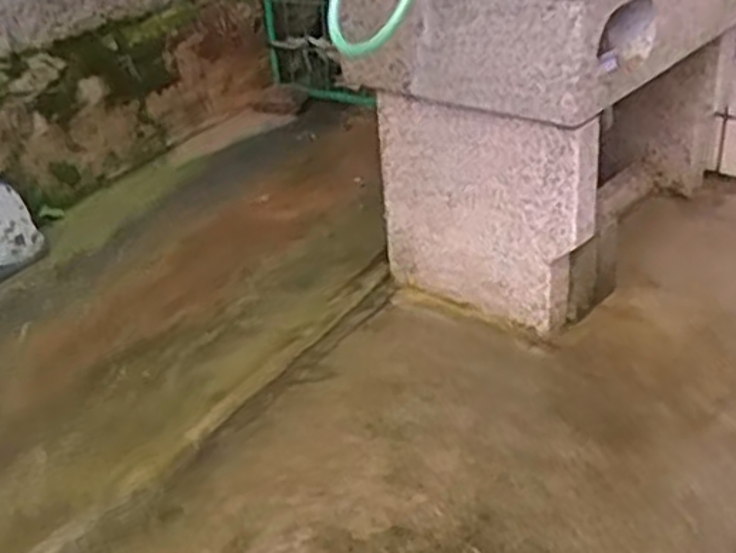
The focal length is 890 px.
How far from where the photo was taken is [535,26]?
4.421ft

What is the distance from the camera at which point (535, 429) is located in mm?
1462

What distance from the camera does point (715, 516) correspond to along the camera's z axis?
1.290 metres

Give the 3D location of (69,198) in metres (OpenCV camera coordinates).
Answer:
(-0.752, -0.195, 2.210)

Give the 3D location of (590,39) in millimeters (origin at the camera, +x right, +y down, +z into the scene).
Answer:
(333, -356, 1348)

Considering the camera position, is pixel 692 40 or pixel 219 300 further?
pixel 219 300

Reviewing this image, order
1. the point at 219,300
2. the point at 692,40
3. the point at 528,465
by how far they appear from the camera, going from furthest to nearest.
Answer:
1. the point at 219,300
2. the point at 692,40
3. the point at 528,465

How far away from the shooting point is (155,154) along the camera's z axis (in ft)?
7.820

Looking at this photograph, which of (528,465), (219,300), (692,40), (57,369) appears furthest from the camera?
(219,300)

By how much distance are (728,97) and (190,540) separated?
56.27 inches

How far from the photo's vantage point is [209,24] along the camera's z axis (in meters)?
2.443

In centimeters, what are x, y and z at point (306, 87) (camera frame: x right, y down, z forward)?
(-18.5, -56.9, 267.5)

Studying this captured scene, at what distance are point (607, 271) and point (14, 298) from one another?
4.238ft

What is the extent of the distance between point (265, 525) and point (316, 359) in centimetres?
39.3

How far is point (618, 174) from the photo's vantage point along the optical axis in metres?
1.957

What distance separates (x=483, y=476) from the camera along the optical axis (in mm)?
1383

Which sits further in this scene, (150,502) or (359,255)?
(359,255)

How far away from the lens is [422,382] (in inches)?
61.40

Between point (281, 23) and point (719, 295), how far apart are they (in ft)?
4.875

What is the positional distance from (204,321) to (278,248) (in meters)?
0.295

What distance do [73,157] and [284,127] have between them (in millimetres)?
663

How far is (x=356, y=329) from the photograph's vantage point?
171.9 centimetres

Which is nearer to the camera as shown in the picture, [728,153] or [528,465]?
[528,465]
